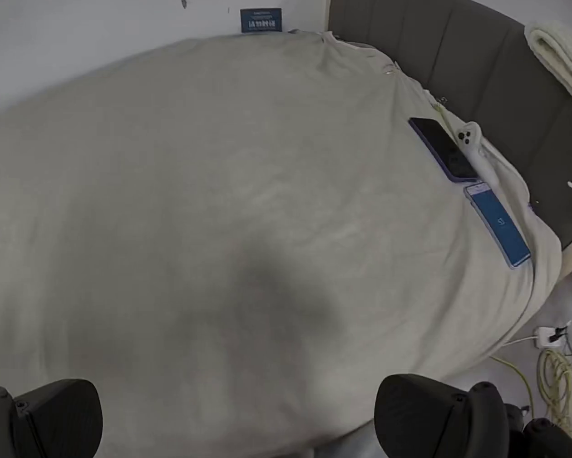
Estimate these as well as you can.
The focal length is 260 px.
**Question:** Nearer to camera: pixel (251, 389), or pixel (400, 99)? Return JSON.
**Answer:** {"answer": "pixel (251, 389)"}

**Question:** I want to know how far pixel (327, 211) is from pixel (446, 273). In cm, please. Return JSON.
**Answer:** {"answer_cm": 16.8}

**Question:** distance from camera to pixel (327, 211) in cm? Return JSON.
**Answer:** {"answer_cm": 30.8}

**Question:** Identify whichever of pixel (282, 60) and pixel (161, 99) lies farther from the camera. Return JSON.
**Answer:** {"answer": "pixel (282, 60)"}

**Question:** How far off is pixel (446, 273) from whoever took this picture in cm? Return JSON.
**Answer:** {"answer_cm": 28.0}

**Question:** please estimate depth for pixel (102, 178)
In cm, please. Return JSON.
**Answer:** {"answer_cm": 30.1}

